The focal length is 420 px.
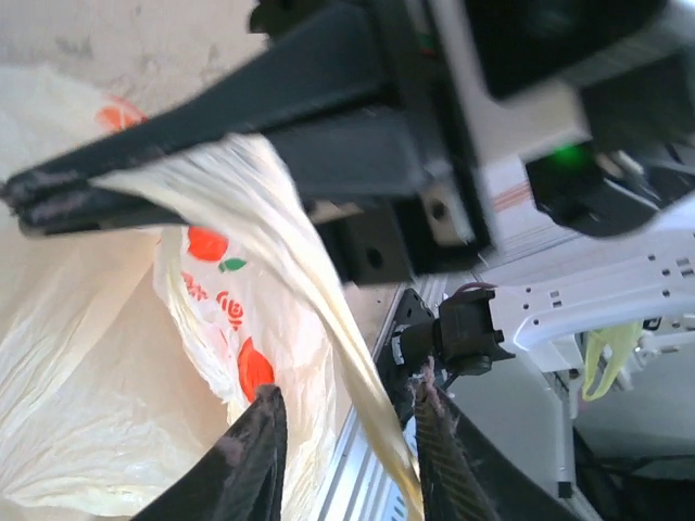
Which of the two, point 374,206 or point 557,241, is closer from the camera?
point 374,206

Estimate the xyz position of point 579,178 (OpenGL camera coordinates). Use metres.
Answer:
(0.102, 0.034, -0.181)

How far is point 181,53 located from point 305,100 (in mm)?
452

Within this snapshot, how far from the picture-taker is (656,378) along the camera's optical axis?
2.038 meters

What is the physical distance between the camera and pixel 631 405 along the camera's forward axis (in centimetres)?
220.5

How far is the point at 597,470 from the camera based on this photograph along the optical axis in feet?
8.159

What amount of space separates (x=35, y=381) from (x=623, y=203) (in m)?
0.347

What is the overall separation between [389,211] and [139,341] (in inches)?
10.88

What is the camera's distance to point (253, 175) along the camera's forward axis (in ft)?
0.272

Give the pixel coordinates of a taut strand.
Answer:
(315, 282)

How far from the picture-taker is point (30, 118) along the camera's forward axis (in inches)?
12.69

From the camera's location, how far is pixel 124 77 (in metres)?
0.396

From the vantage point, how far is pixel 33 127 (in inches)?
12.64

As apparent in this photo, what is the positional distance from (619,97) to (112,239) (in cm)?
35.2

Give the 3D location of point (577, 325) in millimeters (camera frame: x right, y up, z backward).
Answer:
(228, -65, -409)

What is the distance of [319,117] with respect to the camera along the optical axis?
3.60 inches

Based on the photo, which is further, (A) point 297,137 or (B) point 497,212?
(B) point 497,212

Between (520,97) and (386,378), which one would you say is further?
(386,378)
